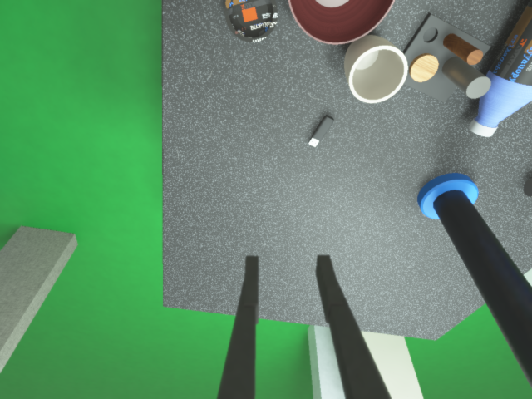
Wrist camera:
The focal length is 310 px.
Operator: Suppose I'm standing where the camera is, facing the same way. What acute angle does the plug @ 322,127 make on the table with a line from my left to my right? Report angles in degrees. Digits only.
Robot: 64
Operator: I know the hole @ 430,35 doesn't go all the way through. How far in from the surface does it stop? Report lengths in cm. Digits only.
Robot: 0.7
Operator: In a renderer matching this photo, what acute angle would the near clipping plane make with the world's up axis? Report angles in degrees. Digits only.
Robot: 48
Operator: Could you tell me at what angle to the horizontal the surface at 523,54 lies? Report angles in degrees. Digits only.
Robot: 50
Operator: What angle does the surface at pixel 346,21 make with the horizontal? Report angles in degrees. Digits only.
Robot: 61
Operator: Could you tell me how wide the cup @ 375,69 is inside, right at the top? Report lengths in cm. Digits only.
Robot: 5.3
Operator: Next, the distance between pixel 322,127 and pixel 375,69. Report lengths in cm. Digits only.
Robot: 10.0
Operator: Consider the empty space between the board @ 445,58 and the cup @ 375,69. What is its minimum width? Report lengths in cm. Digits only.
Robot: 2.2
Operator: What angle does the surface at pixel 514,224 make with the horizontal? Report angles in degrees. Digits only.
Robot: 0
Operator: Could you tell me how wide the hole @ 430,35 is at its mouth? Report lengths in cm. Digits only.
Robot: 1.6
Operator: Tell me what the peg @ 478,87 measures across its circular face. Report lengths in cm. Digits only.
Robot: 2.4
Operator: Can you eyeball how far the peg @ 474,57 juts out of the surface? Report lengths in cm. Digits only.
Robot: 6.2
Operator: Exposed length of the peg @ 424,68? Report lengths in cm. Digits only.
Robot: 0.8
